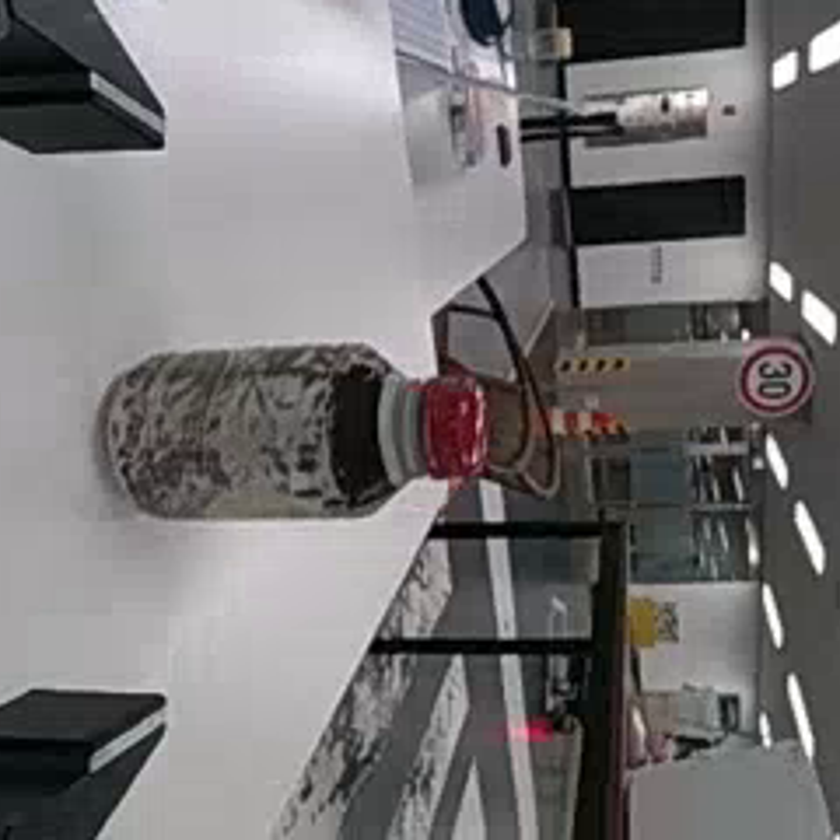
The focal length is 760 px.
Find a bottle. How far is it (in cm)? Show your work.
Pixel: (267, 432)
Endpoints: (103, 430), (484, 430)
Span in the image = 484 − 103 = 381 px
True span ≈ 13.5 cm
Depth = focal length × true span / span in the image = 760 × 13.5 / 381 = 26.9 cm
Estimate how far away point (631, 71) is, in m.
8.40
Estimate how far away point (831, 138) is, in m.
6.36
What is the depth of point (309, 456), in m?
0.26
